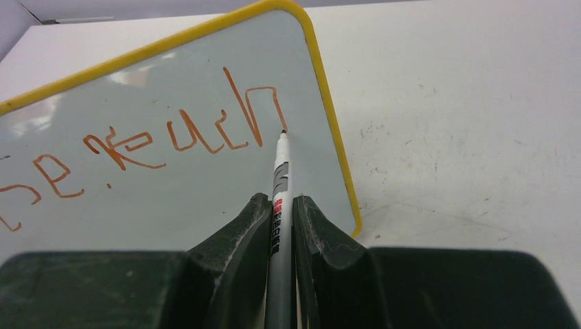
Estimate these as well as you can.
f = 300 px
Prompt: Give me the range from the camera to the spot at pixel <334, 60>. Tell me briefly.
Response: The depth is 417 mm.

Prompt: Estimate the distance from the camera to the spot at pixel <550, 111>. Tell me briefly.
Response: Its depth is about 312 mm.

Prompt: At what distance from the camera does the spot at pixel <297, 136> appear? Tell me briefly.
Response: It's about 204 mm away.

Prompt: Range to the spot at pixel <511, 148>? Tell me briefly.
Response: 302 mm, roughly.

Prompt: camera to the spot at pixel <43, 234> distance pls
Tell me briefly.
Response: Somewhere near 223 mm.

